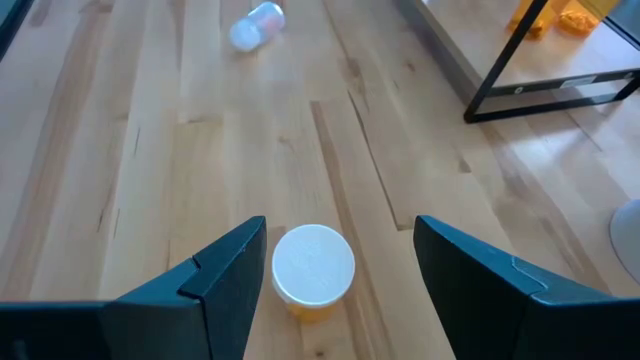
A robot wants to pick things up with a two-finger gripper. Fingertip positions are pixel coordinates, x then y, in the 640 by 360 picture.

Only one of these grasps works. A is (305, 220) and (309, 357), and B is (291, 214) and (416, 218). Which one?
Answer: A

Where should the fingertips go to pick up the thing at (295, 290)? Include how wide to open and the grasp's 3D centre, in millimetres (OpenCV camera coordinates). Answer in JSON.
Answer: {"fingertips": [[257, 276], [365, 286]], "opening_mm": 65, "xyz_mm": [-5, 60, 196]}

